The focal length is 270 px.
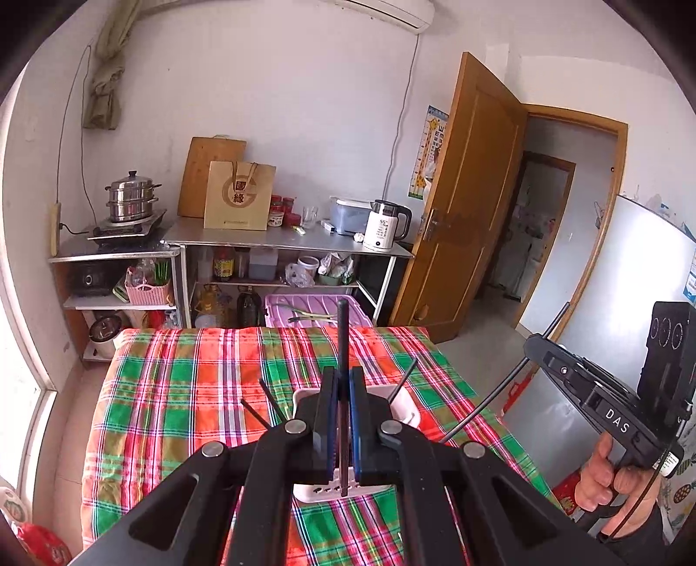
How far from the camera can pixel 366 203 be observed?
1.403 m

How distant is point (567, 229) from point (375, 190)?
2.102 m

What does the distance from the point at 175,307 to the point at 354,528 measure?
1125 millimetres

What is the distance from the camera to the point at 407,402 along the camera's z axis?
327 mm

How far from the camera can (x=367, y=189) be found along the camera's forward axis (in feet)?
5.114

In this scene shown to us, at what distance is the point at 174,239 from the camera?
908 millimetres

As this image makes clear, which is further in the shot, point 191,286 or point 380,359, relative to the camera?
point 191,286

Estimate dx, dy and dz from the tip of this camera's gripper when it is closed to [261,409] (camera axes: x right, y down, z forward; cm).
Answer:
(-13.9, 14.0, 27.9)

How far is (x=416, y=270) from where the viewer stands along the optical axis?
1.457m

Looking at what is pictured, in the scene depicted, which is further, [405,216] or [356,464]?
[405,216]

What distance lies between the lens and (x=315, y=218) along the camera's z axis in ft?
4.845

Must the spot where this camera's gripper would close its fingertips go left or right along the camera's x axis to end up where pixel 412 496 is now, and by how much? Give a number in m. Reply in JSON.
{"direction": "right", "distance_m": 0.017}

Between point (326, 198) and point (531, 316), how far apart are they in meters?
2.492

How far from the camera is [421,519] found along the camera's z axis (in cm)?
4.4

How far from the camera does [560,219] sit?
1988 mm

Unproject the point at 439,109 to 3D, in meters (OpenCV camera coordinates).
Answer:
(0.642, -1.326, 1.382)

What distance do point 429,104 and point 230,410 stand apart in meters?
1.935

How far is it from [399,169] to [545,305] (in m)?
2.118

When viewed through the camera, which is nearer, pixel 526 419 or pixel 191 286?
pixel 526 419

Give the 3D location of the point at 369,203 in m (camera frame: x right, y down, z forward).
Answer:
(0.135, -0.564, 1.416)

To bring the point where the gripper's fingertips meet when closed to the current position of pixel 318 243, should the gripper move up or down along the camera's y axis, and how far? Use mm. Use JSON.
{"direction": "up", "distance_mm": 322}

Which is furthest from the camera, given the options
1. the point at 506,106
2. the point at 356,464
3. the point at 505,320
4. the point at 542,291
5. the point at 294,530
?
the point at 505,320

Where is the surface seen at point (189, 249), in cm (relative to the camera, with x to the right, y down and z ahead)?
(-71.9, -25.5, 107.2)

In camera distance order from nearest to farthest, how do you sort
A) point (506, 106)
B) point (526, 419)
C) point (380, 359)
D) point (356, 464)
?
point (356, 464), point (380, 359), point (526, 419), point (506, 106)

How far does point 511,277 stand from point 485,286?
2.267ft

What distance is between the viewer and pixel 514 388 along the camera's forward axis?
53.55 inches

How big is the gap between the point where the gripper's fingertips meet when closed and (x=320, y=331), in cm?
52.3
